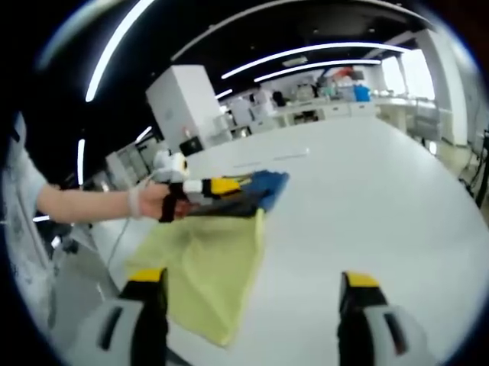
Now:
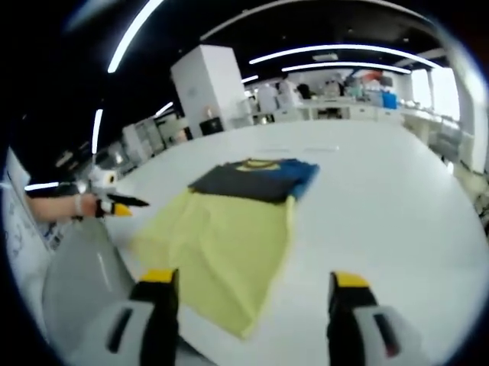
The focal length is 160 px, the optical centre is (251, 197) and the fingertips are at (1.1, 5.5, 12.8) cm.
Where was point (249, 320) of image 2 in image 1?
[227, 329]
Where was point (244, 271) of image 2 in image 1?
[220, 283]
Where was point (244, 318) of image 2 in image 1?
[222, 327]
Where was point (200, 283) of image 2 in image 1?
[183, 298]
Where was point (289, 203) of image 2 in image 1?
[258, 216]
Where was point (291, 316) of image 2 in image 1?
[266, 322]
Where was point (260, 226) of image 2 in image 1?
[232, 241]
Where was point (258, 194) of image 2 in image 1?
[231, 210]
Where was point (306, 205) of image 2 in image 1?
[275, 214]
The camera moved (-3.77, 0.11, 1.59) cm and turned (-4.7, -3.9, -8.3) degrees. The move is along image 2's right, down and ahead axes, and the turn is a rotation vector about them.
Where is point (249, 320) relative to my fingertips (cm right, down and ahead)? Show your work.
In image 1: (227, 329)
Lens distortion: too large to triangulate
Depth by eye ≈ 14.0 cm
Right of the camera ≈ -0.2 cm
Down from the camera ≈ 13.8 cm
Offset = (right, down, depth) - fingertips = (-0.2, 13.8, 14.0) - (1.1, 5.5, 12.8) = (-1.3, 8.3, 1.2) cm
Between the fingers? no
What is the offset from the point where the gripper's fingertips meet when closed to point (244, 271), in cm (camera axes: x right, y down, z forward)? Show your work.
In image 1: (220, 283)
Lens distortion: too large to triangulate
Depth by eye ≈ 20.0 cm
Right of the camera ≈ -0.9 cm
Down from the camera ≈ 10.0 cm
Offset = (right, down, depth) - fingertips = (-0.9, 10.0, 20.0) - (1.1, 5.5, 12.8) = (-2.0, 4.5, 7.2) cm
Between the fingers? no
